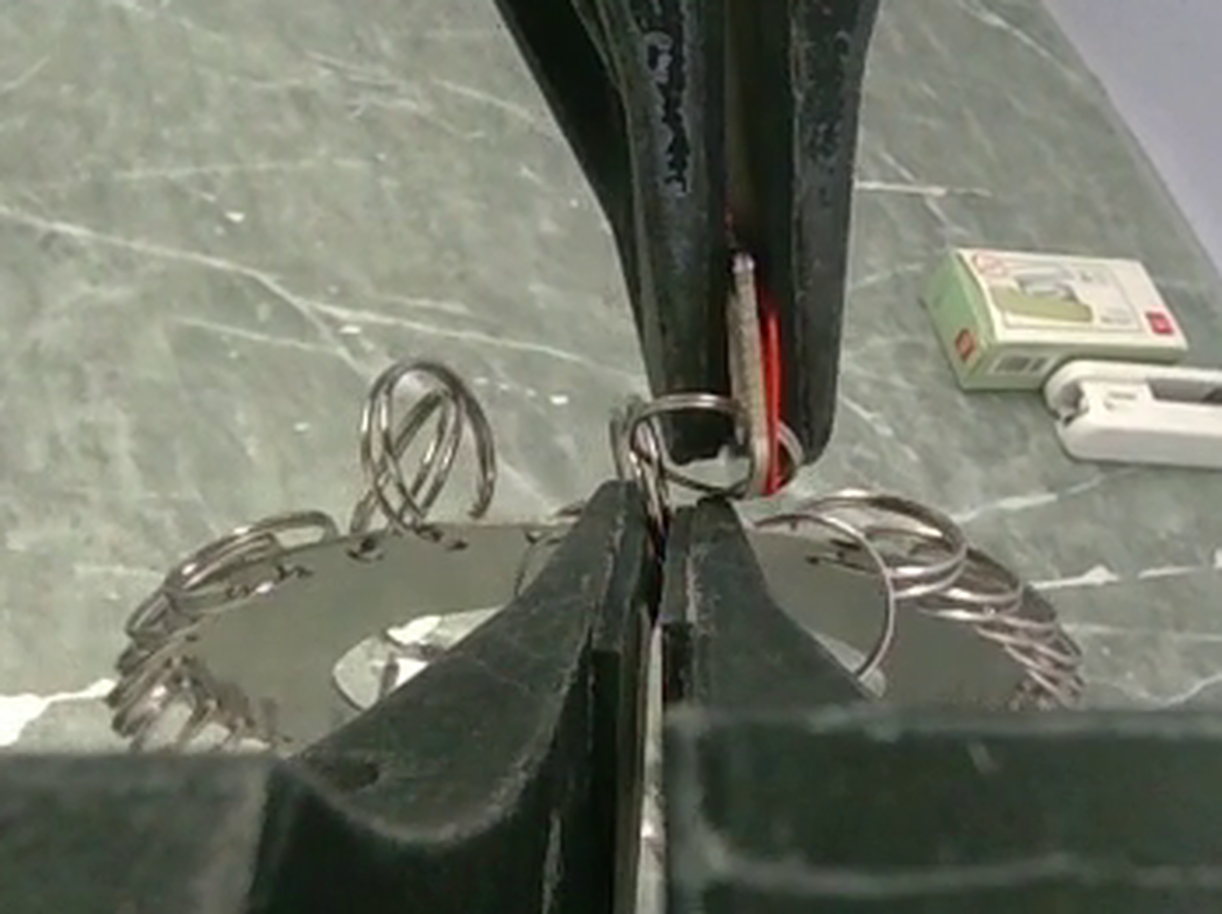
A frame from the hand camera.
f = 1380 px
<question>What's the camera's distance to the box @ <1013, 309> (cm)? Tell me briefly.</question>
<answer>From the viewpoint of this photo, the box @ <1013, 309> is 60.5 centimetres away.</answer>
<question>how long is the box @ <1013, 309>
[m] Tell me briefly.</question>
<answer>A ruler laid along the box @ <1013, 309> would read about 0.117 metres.</answer>
